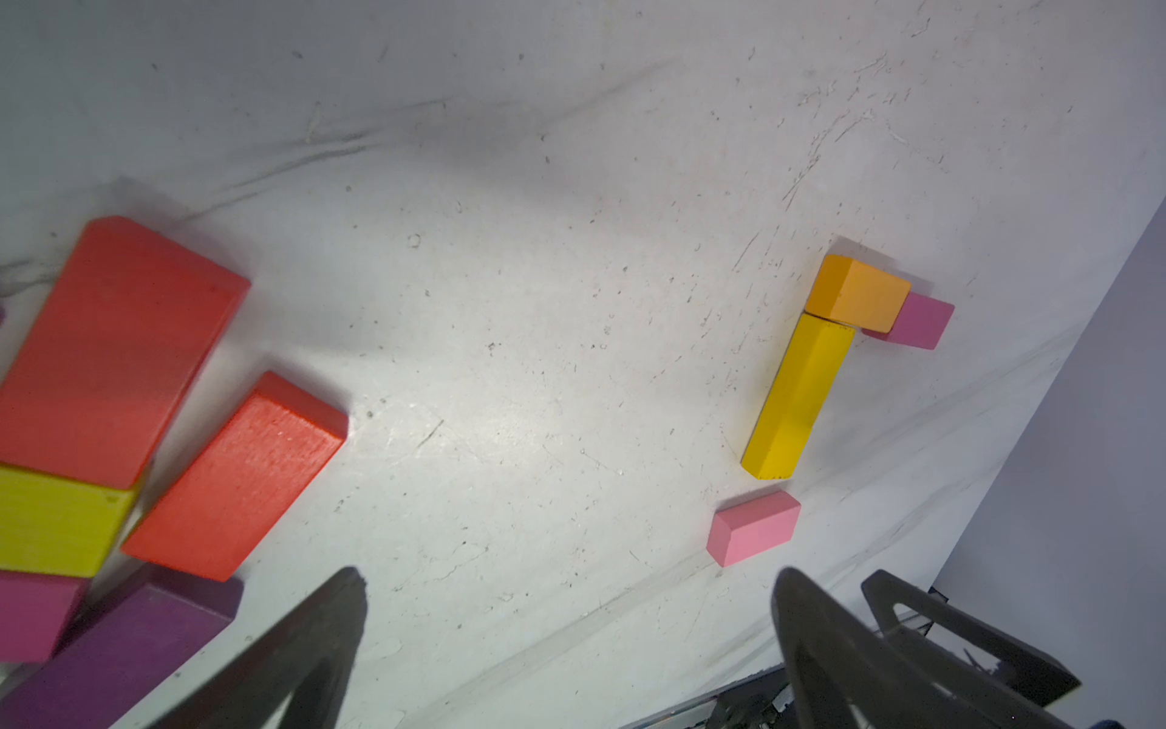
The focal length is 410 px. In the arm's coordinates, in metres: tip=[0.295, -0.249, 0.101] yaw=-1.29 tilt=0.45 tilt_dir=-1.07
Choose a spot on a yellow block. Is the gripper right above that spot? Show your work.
Yellow block: at (820, 345)
Going straight down, the gripper lands at: (487, 421)
Gap right in the picture ≈ 0.172 m
Gap up in the picture ≈ 0.009 m
Picture right, in the arm's axes = (cos(yaw), sin(yaw)) = (cos(-1.29), sin(-1.29)) = (0.277, -0.961)
Picture up, in the arm's axes = (-sin(yaw), cos(yaw)) = (0.961, 0.277)
Move = gap right * picture right + gap up * picture up = 0.172 * (0.277, -0.961) + 0.009 * (0.961, 0.277) = (0.056, -0.163) m
Goal = tip + move = (0.295, -0.249) + (0.056, -0.163) = (0.351, -0.412) m
Distance to move = sqrt(0.056^2 + (-0.163)^2) = 0.172 m
Lined up (within 0.02 m)? 0.172 >= 0.02, so no
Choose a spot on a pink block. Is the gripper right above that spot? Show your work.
Pink block: at (750, 527)
Going straight down, the gripper lands at: (487, 421)
Gap right in the picture ≈ 0.150 m
Gap up in the picture ≈ -0.098 m
Picture right, in the arm's axes = (cos(yaw), sin(yaw)) = (cos(-1.29), sin(-1.29)) = (0.277, -0.961)
Picture up, in the arm's axes = (-sin(yaw), cos(yaw)) = (0.961, 0.277)
Move = gap right * picture right + gap up * picture up = 0.150 * (0.277, -0.961) + (-0.098) * (0.961, 0.277) = (-0.053, -0.171) m
Goal = tip + move = (0.295, -0.249) + (-0.053, -0.171) = (0.242, -0.420) m
Distance to move = sqrt((-0.053)^2 + (-0.171)^2) = 0.179 m
Lined up (within 0.02 m)? 0.179 >= 0.02, so no
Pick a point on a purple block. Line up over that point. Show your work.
Purple block: at (160, 616)
Going straight down, the gripper lands at: (487, 421)
Gap right in the picture ≈ -0.107 m
Gap up in the picture ≈ -0.033 m
Picture right, in the arm's axes = (cos(yaw), sin(yaw)) = (cos(-1.29), sin(-1.29)) = (0.277, -0.961)
Picture up, in the arm's axes = (-sin(yaw), cos(yaw)) = (0.961, 0.277)
Move = gap right * picture right + gap up * picture up = -0.107 * (0.277, -0.961) + (-0.033) * (0.961, 0.277) = (-0.061, 0.094) m
Goal = tip + move = (0.295, -0.249) + (-0.061, 0.094) = (0.234, -0.155) m
Distance to move = sqrt((-0.061)^2 + 0.094^2) = 0.112 m
Lined up already (within 0.02 m)? 0.112 >= 0.02, so no
